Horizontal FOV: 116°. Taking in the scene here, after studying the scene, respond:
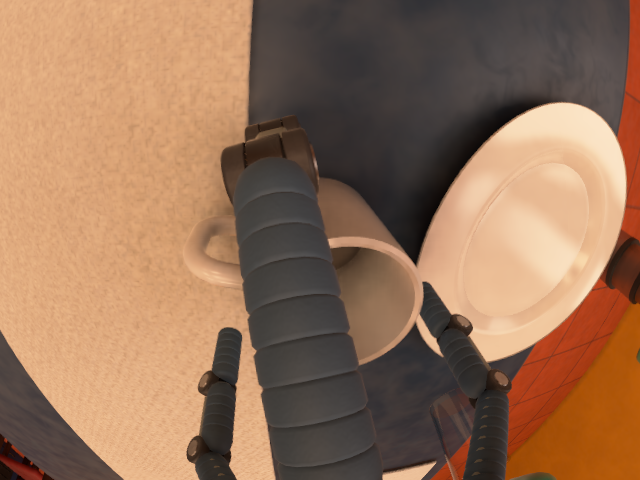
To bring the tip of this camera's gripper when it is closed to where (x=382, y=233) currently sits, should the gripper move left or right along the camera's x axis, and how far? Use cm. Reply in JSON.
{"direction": "right", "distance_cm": 3.0}

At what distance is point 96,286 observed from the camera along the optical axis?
19.9 centimetres

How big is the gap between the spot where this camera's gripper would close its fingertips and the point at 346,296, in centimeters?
3.2

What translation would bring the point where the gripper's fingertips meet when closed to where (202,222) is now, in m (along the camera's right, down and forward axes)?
(-0.057, -0.025, -0.020)

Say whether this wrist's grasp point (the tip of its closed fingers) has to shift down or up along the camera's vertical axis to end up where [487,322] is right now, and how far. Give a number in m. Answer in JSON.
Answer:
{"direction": "down", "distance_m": 0.063}

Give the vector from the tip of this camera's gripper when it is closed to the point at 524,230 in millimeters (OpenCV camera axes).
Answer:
(176, -23, 52)

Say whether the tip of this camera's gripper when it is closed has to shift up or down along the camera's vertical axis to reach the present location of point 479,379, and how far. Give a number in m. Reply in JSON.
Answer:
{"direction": "down", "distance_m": 0.048}

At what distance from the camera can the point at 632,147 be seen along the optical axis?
3.455 ft

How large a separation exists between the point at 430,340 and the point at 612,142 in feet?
0.799

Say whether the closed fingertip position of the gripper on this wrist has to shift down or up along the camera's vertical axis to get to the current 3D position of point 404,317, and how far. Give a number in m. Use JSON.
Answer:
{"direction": "down", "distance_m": 0.022}

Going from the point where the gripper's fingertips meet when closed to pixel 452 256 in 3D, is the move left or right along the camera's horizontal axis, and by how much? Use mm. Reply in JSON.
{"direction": "right", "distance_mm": 99}

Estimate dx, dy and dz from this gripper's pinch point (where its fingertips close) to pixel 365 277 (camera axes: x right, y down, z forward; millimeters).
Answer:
(32, 7, 16)

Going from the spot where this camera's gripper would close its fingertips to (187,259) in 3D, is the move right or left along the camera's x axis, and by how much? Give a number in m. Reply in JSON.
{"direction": "left", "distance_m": 0.054}

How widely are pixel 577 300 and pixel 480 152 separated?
0.246m

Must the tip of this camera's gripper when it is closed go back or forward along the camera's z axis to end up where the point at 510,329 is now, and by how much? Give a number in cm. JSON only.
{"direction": "forward", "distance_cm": 9.7}

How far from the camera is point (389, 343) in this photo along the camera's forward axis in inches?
5.76

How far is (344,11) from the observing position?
5.70 inches

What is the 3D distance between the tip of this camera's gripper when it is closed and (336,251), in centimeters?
3.9

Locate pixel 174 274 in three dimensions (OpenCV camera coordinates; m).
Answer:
(-0.101, 0.024, 0.203)

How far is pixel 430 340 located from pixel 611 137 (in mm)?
244
